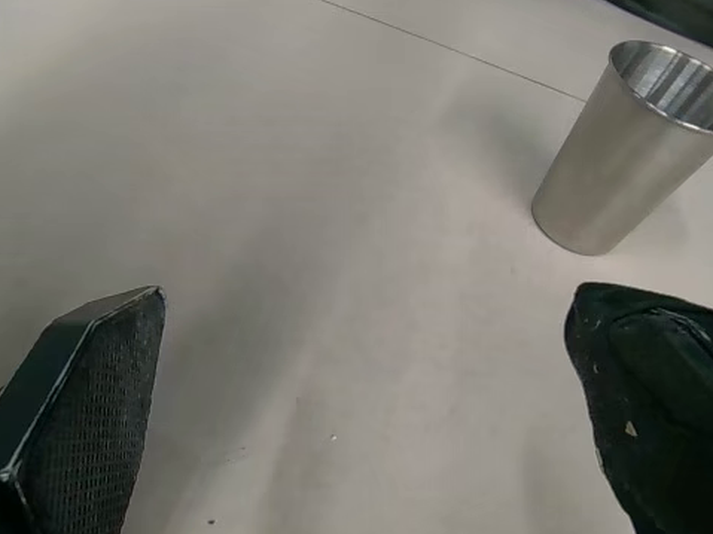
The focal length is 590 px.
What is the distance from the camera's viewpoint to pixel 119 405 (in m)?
0.078

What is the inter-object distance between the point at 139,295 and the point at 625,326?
0.236ft

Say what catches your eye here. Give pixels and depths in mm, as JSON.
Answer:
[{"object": "cup", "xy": [642, 146], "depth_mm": 245}]

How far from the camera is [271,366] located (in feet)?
0.619

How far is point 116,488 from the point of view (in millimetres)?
75

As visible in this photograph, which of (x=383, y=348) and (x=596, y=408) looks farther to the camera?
(x=383, y=348)

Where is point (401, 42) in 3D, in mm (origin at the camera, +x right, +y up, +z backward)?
(27, 140, -369)

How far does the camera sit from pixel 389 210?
0.263 meters

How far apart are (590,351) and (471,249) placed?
173 millimetres

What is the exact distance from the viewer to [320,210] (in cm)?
24.8

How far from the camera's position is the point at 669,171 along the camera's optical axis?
0.250 m

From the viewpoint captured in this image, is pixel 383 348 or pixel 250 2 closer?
pixel 383 348

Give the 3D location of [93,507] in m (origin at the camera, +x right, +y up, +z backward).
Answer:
(-0.032, -0.029, -0.068)

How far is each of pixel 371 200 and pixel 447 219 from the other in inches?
1.43

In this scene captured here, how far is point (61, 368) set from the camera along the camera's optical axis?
0.066 meters

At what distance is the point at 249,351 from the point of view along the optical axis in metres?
0.189

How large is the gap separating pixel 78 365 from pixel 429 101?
0.294 metres

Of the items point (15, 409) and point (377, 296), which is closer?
point (15, 409)
